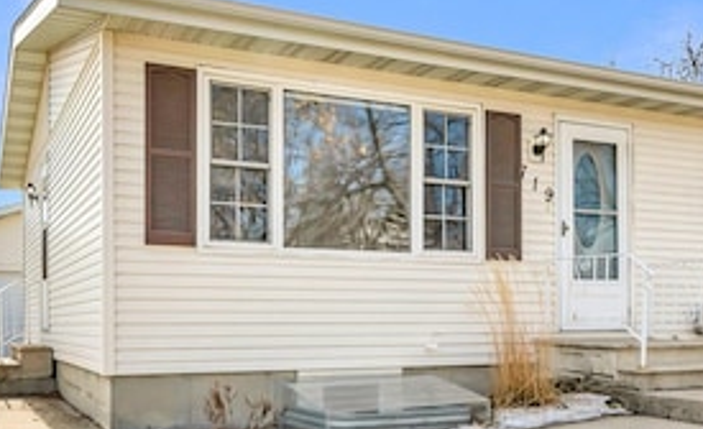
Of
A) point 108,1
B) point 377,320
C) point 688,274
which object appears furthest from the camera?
point 688,274

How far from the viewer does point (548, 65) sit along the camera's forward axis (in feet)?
24.0

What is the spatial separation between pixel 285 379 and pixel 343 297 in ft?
2.69

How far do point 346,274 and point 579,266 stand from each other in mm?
2524

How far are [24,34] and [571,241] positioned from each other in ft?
17.3

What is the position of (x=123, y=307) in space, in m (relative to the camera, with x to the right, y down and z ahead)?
(-1.64, 0.69, 6.17)

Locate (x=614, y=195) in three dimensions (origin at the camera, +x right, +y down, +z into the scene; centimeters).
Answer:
(268, -19, 820)

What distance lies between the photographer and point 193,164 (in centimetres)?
639

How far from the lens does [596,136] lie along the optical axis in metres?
8.14

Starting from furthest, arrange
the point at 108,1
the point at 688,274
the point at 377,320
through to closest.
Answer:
the point at 688,274 > the point at 377,320 > the point at 108,1

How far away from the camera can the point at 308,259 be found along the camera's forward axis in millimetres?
6766

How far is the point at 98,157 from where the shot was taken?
643 centimetres

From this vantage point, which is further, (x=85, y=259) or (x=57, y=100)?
(x=57, y=100)

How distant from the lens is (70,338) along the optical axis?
7.88 m

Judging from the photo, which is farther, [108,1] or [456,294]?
[456,294]

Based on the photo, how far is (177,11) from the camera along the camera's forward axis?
19.7 ft

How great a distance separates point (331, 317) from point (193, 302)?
114cm

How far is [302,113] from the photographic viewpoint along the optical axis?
681cm

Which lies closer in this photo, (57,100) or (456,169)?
(456,169)

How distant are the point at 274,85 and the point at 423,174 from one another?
151 cm

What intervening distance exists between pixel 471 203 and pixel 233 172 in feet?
7.16

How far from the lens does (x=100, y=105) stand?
628cm

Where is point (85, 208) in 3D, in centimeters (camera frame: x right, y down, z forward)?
(-218, -5, 705)
